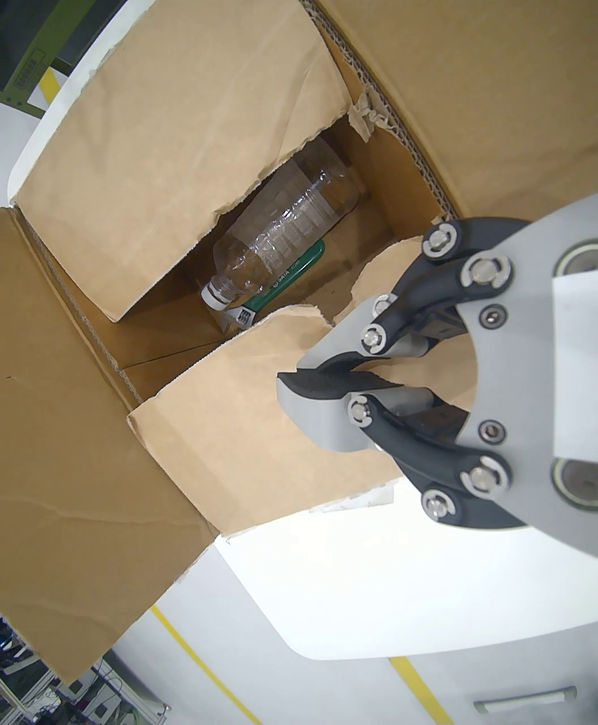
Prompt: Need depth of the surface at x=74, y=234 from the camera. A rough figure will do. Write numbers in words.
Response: seven inches

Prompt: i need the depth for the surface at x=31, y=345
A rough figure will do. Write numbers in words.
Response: seven inches

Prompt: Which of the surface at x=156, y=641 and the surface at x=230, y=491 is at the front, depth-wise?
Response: the surface at x=230, y=491

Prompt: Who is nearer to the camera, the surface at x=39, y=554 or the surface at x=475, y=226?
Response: the surface at x=475, y=226

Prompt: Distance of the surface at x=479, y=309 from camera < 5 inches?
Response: yes

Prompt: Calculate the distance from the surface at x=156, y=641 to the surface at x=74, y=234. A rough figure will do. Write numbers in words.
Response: one hundred seven inches

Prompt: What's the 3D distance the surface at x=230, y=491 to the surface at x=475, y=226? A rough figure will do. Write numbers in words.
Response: eight inches

